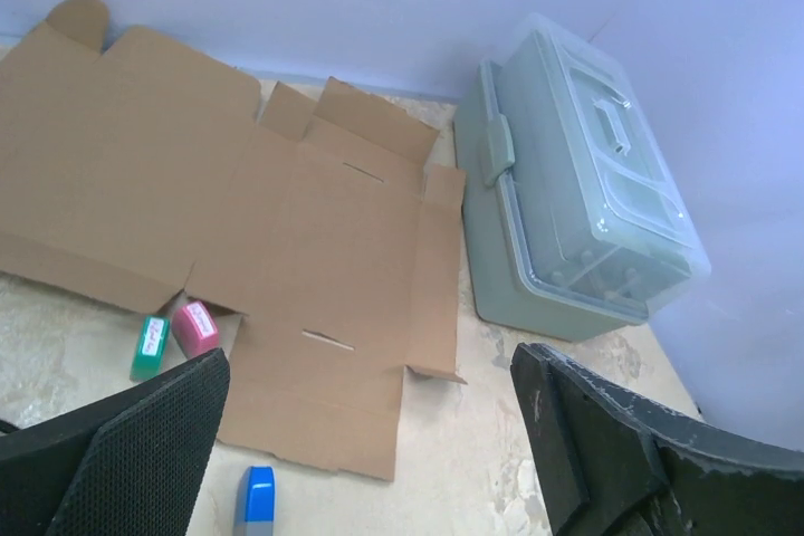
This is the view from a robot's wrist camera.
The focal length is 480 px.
Input: Give the depth of the cardboard relative to the camera.
Output: about 18.5 in
Input: teleop here, will the box at 586,250 fit between the pads at 20 in open? (Y/N)
Output: Y
Input: How far away from the viewer does the box at 586,250 sit?
Output: about 19.2 in
Input: Give an estimate of the distance between the box at 586,250 and the cardboard at 116,183.
Output: about 18.7 in
